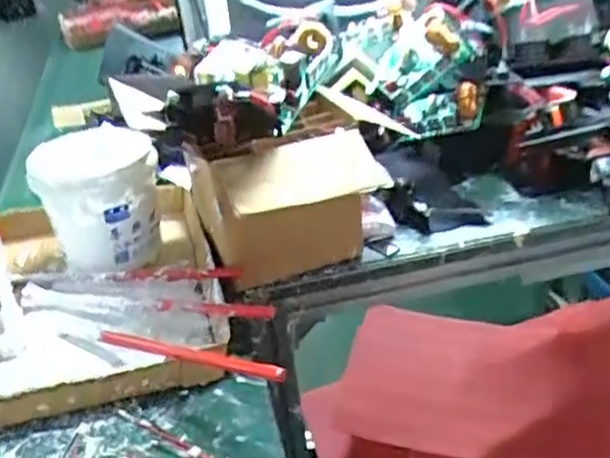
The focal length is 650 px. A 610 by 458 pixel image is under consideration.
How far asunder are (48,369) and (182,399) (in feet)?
0.452

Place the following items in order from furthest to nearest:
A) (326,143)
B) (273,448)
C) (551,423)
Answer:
(551,423), (326,143), (273,448)

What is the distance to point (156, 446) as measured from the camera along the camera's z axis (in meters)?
0.476

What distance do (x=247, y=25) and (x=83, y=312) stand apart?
27.93 inches

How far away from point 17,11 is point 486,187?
76.25 inches

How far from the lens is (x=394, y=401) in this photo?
40.53 inches

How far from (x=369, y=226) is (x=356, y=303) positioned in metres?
0.081

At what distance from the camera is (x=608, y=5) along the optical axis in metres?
0.752

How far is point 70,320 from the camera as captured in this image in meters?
0.607

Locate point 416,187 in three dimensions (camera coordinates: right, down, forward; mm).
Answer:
(119, -45, 696)

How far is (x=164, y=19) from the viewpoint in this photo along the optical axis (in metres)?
2.018

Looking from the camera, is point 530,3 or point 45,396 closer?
point 45,396

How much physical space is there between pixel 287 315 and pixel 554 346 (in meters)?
0.627

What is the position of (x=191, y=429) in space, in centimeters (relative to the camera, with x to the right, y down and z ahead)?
(-8.7, 15.3, 49.1)

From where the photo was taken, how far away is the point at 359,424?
1.023 meters

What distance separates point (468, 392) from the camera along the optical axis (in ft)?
3.537

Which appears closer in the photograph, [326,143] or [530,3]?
[326,143]

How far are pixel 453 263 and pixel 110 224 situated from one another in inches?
13.74

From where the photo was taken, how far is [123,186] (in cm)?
62.4

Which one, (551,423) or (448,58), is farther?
(551,423)

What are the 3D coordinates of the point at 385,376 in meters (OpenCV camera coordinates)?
(0.133, 0.242, 1.066)

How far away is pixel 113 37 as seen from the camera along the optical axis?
3.343 ft

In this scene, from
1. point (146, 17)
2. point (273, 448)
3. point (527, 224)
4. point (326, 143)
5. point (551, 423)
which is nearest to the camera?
point (273, 448)
